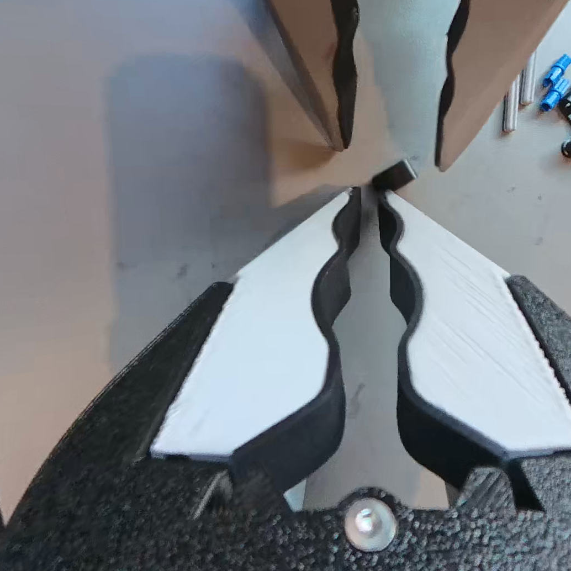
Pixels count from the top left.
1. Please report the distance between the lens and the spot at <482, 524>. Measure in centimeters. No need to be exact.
Maybe 5 centimeters.
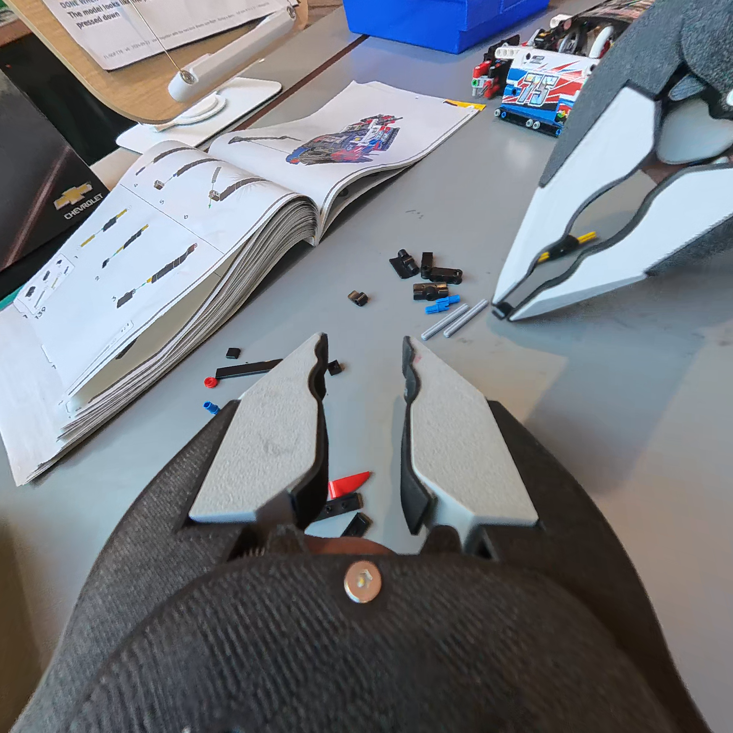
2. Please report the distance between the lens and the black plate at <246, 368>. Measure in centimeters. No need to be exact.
Maybe 21 centimeters.
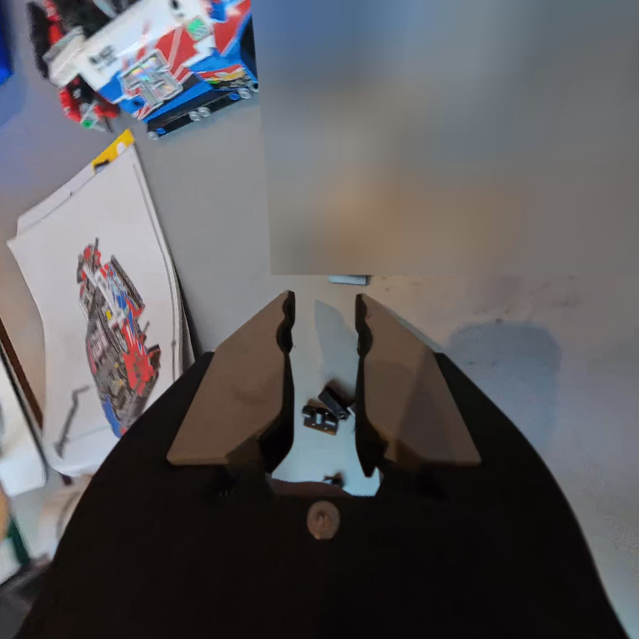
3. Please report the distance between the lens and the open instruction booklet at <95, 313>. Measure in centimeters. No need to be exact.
Maybe 26 centimeters.
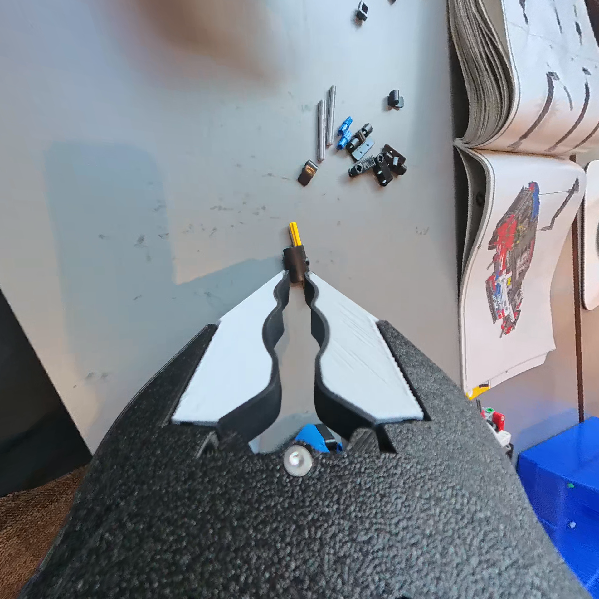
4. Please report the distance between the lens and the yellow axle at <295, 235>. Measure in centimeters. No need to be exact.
Maybe 17 centimeters.
